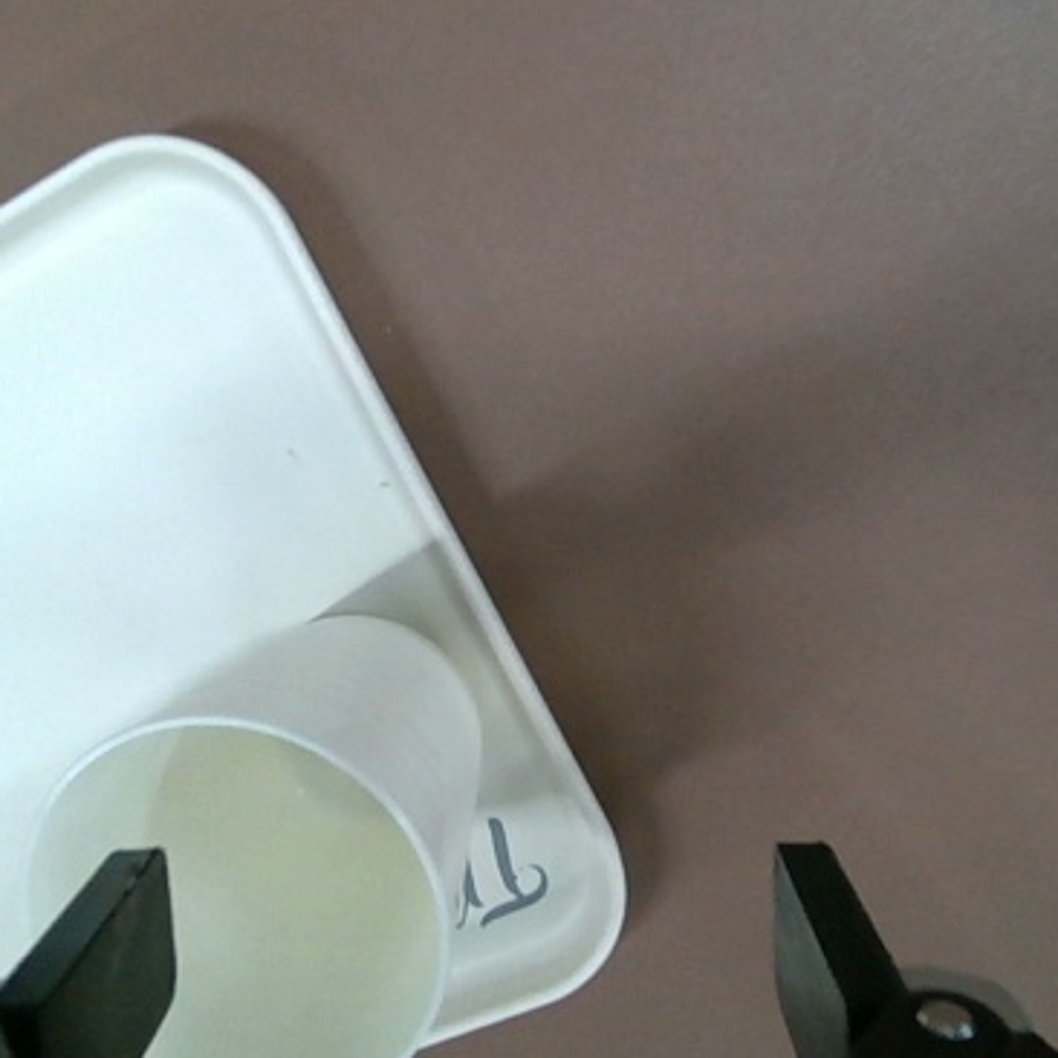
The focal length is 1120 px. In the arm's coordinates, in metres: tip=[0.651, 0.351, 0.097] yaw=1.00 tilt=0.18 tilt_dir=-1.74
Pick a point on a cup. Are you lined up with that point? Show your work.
Cup: pixel (302, 790)
Spot straight below the gripper: (566, 637)
Error right in the picture ~ -0.064 m
Error up in the picture ~ -0.039 m
Picture right, in the arm's axes = (cos(yaw), sin(yaw)) = (cos(1.00), sin(1.00)) = (0.540, 0.841)
Picture up, in the arm's axes = (-sin(yaw), cos(yaw)) = (-0.841, 0.540)
Move = error right * picture right + error up * picture up = -0.064 * (0.540, 0.841) + (-0.039) * (-0.841, 0.540) = (-0.002, -0.075) m
Goal = tip + move = (0.651, 0.351) + (-0.002, -0.075) = (0.649, 0.276) m
Length of the move = sqrt((-0.002)**2 + (-0.075)**2) = 0.075 m
Lined up (within 0.02 m)? 0.075 >= 0.02, so no
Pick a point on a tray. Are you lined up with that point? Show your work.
Tray: pixel (91, 452)
Spot straight below the gripper: (566, 637)
Error right in the picture ~ -0.112 m
Error up in the picture ~ 0.043 m
Picture right, in the arm's axes = (cos(yaw), sin(yaw)) = (cos(1.00), sin(1.00)) = (0.540, 0.841)
Picture up, in the arm's axes = (-sin(yaw), cos(yaw)) = (-0.841, 0.540)
Move = error right * picture right + error up * picture up = -0.112 * (0.540, 0.841) + 0.043 * (-0.841, 0.540) = (-0.097, -0.071) m
Goal = tip + move = (0.651, 0.351) + (-0.097, -0.071) = (0.554, 0.280) m
Length of the move = sqrt((-0.097)**2 + (-0.071)**2) = 0.120 m
Lined up (within 0.02 m)? 0.120 >= 0.02, so no
